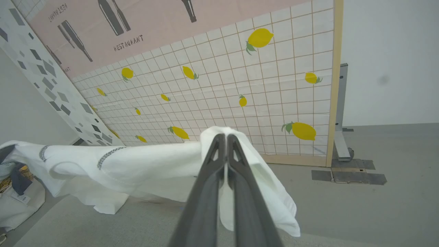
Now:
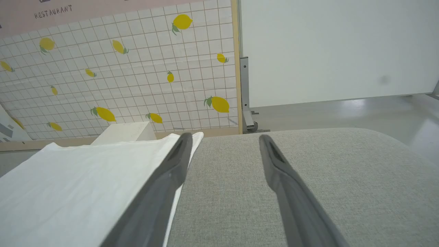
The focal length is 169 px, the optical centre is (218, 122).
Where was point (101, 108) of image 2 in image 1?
[176, 128]
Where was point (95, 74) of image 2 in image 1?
[169, 99]
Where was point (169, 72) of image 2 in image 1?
[241, 96]
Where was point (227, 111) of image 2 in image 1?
[312, 138]
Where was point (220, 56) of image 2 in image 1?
[309, 76]
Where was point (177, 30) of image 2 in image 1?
[252, 49]
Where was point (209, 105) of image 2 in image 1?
[288, 131]
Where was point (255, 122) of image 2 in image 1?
[350, 150]
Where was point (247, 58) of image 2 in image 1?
[346, 66]
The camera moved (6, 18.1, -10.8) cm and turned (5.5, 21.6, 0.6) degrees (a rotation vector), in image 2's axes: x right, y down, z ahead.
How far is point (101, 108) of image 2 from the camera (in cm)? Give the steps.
In image 1: (176, 128)
Lens distortion: small
Without the rotation = (176, 128) rotated by (-5.5, -21.6, -0.6) degrees = (96, 148)
Shift in y = 148 − 108 = 40 px
Pixels from centre = 148 − 122 = 26 px
Depth = (focal length × move down − pixels from centre × move ahead) / shift = (169 × 18.1 − 26 × (-10.8)) / 40 = (3058.9 − (-280.8)) / 40 = 3339.7 / 40 = 83.5 cm
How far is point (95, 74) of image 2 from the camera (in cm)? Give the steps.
In image 1: (169, 99)
Lens distortion: small
Without the rotation = (169, 99) rotated by (-5.5, -21.6, -0.6) degrees = (88, 113)
Shift in y = 113 − 74 = 39 px
Pixels from centre = 113 − 122 = -9 px
Depth = (focal length × move down − pixels from centre × move ahead) / shift = (169 × 18.1 − (-9) × (-10.8)) / 39 = (3058.9 − 97.2) / 39 = 2961.7 / 39 = 75.9 cm
